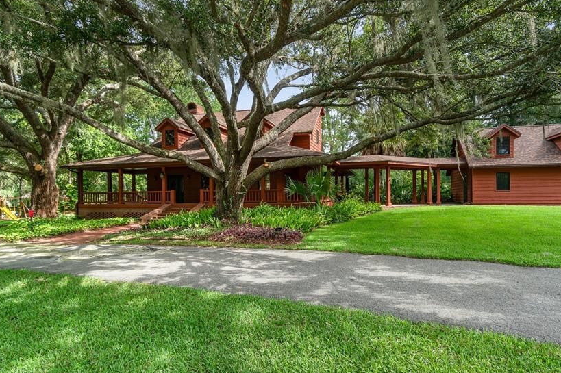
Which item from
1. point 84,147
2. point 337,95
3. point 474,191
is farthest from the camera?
point 84,147

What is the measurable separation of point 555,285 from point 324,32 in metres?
7.94

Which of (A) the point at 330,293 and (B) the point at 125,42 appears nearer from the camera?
(A) the point at 330,293

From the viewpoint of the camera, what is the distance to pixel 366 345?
8.11 ft

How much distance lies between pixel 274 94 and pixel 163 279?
837 centimetres

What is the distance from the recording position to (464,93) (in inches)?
335

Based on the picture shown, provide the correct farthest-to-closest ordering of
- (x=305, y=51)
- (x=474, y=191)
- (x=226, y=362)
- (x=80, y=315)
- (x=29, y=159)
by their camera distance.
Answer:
(x=474, y=191) → (x=29, y=159) → (x=305, y=51) → (x=80, y=315) → (x=226, y=362)

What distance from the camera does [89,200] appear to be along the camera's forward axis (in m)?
18.5

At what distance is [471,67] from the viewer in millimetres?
7492

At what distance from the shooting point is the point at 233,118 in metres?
10.1

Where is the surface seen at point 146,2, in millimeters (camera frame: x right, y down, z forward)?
(-2602, -3640, 6615)

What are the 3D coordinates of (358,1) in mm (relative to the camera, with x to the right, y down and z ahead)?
(1381, -3209, 5443)

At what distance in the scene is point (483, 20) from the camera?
5.64 metres

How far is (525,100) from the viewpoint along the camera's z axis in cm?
740

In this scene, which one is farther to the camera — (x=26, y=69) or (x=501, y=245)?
(x=26, y=69)

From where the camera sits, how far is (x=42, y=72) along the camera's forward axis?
47.0ft

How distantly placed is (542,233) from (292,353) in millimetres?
8130

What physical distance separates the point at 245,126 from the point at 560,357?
10.7 metres

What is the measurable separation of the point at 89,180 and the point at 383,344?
94.3 ft

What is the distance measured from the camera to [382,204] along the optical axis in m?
18.3

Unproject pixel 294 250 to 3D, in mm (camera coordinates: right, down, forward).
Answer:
(345, 1478, 7066)

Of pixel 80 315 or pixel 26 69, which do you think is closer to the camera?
pixel 80 315

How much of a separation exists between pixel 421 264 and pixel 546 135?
19653mm
